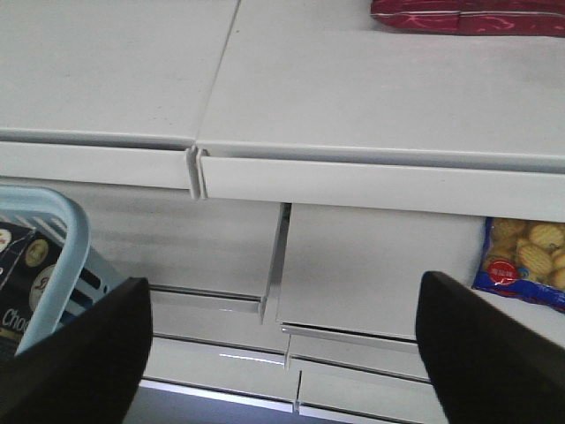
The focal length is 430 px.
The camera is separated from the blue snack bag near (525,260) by 46 centimetres.
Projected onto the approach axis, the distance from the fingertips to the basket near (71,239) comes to 17 centimetres.
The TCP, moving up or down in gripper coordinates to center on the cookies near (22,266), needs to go 8 centimetres down.
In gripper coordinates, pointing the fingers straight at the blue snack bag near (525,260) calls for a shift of 26 centimetres right and 16 centimetres down.
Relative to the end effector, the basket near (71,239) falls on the left.
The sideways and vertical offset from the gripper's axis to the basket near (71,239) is 14 centimetres left and 6 centimetres down.
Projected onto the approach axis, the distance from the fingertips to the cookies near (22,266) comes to 16 centimetres.
